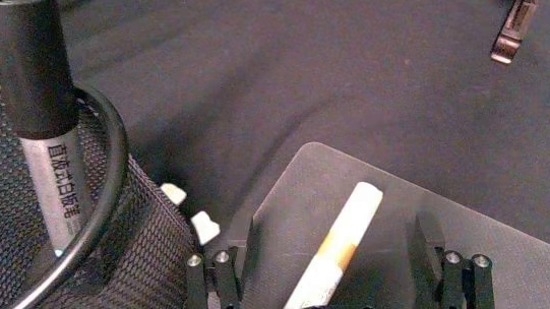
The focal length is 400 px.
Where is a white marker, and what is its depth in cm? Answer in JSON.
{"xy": [344, 246], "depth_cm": 18.8}
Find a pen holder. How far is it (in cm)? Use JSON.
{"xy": [144, 260], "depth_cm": 15.5}
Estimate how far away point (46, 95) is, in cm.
11.8
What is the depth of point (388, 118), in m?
0.24
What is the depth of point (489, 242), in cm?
19.2
